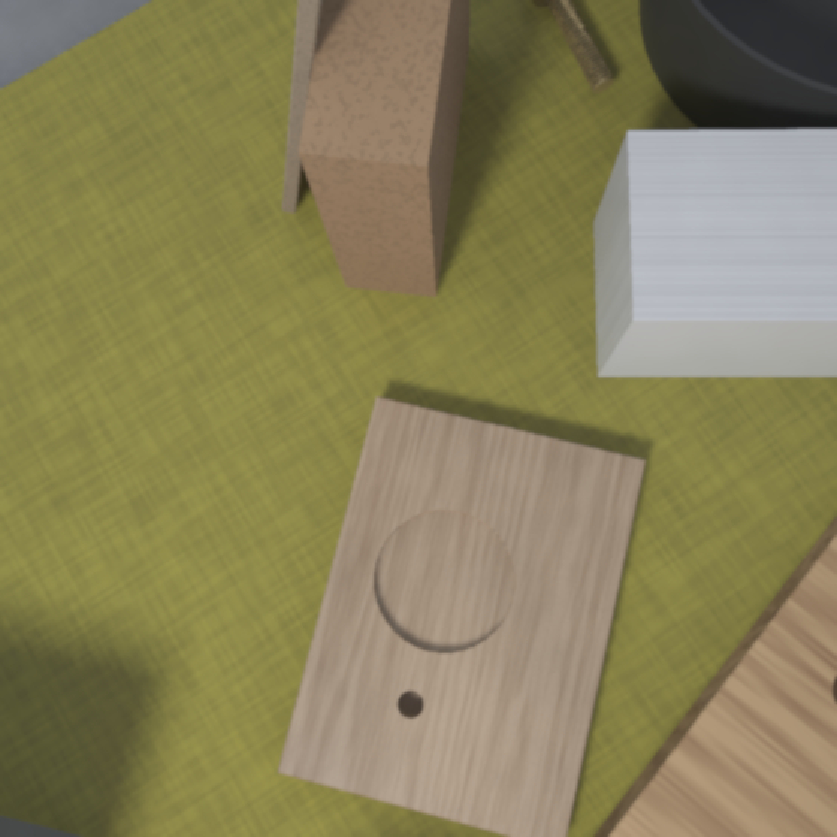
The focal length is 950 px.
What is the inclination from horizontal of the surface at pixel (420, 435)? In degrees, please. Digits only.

0

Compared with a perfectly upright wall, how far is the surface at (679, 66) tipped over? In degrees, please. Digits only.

10

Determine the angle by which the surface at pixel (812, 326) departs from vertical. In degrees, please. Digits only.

2

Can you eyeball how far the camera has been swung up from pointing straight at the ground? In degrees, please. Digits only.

11

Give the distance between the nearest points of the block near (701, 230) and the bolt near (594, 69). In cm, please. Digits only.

4.3

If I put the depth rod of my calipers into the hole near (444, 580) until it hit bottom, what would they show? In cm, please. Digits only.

0.4

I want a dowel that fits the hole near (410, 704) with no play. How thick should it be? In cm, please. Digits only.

0.8

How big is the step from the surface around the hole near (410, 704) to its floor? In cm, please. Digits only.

0.9

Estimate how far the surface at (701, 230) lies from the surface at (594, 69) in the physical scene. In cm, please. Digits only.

9.4

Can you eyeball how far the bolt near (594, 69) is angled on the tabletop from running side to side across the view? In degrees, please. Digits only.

66

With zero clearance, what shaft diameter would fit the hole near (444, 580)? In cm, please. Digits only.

4.2

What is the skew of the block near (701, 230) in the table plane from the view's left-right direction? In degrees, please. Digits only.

1

